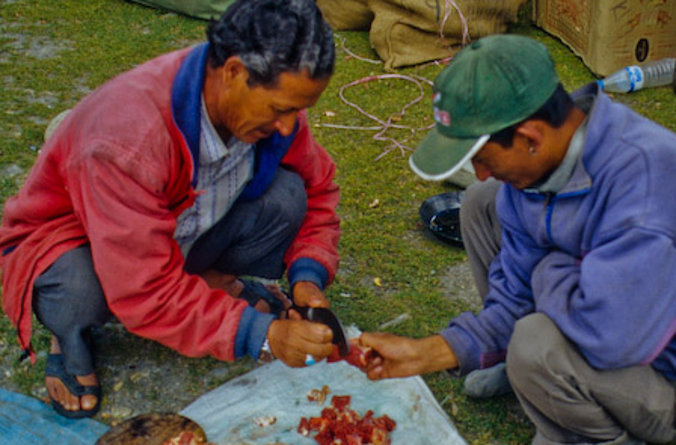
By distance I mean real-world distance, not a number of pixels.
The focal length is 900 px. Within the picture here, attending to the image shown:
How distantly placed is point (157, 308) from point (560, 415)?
4.65 ft

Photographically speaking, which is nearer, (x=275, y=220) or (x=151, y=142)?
(x=151, y=142)

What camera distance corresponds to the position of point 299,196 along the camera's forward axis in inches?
150

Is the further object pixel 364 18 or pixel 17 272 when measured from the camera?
pixel 364 18

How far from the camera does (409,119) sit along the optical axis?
5.89 m

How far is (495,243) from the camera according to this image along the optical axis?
11.3 feet

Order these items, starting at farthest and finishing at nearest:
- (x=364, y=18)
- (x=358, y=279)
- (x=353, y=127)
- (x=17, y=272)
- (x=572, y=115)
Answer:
(x=364, y=18) > (x=353, y=127) > (x=358, y=279) > (x=17, y=272) > (x=572, y=115)

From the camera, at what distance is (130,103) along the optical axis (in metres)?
3.08

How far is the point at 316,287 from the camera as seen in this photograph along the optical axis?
3721mm

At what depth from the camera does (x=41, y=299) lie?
11.4 feet

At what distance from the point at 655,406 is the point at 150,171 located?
72.5 inches

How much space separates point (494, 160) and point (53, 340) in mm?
2096

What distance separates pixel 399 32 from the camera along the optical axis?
257 inches

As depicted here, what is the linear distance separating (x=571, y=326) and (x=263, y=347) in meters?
1.09

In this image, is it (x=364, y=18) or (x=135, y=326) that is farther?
(x=364, y=18)

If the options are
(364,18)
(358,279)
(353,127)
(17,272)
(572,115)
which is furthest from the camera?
(364,18)

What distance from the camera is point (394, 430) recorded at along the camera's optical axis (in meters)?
3.40

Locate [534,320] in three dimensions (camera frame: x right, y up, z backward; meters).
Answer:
(0.64, -0.32, -2.90)

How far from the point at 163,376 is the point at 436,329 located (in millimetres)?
1199

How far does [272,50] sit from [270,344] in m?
1.03

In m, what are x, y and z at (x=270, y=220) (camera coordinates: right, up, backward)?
(-0.28, 0.00, -3.76)

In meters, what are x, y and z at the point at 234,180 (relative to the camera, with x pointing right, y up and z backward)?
(-0.39, 0.16, -3.48)

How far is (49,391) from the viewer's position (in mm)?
3651
